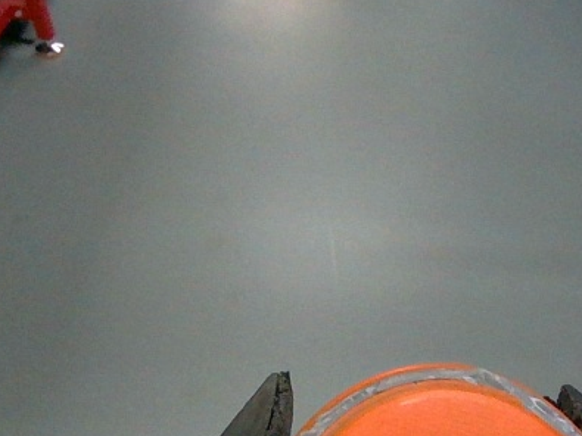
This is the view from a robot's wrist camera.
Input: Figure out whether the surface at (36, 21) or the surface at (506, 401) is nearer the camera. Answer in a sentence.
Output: The closer one is the surface at (506, 401).
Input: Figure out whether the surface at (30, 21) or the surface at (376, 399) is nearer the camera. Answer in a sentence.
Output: The closer one is the surface at (376, 399).
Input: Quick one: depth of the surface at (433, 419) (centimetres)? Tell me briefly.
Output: 7.0 cm from the camera.
